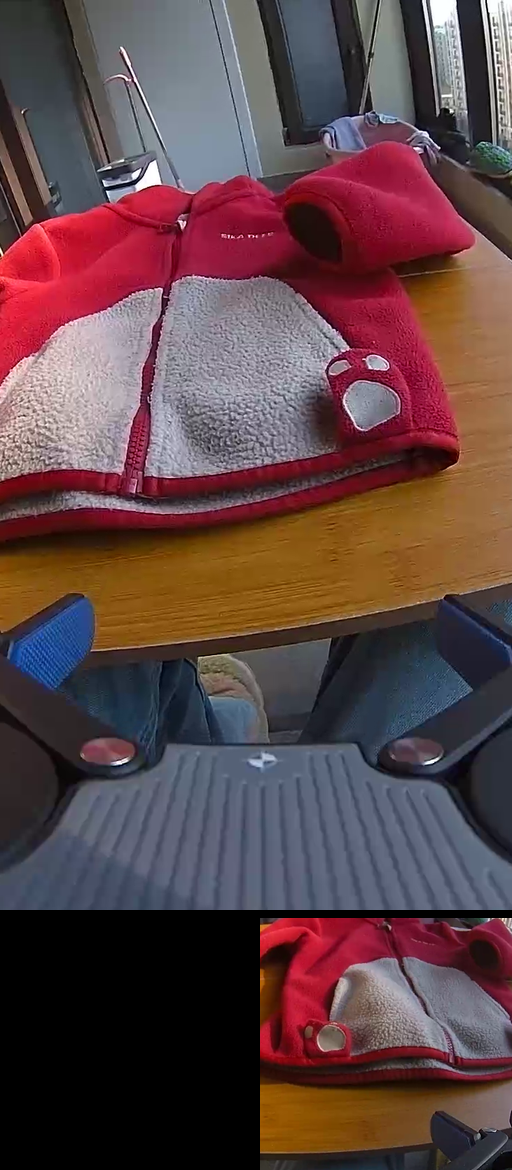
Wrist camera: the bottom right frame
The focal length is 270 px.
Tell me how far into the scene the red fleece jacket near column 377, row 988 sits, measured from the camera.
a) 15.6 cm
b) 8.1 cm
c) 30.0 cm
c)
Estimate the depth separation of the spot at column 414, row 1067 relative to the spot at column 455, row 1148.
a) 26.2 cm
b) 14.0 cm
b)
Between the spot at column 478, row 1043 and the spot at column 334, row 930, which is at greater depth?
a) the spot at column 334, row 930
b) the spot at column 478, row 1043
a)
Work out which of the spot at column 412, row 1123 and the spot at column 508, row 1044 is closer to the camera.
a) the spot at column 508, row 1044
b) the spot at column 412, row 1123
b)
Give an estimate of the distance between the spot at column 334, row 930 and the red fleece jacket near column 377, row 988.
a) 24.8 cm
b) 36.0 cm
a)
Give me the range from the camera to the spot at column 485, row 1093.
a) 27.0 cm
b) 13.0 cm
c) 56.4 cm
a)
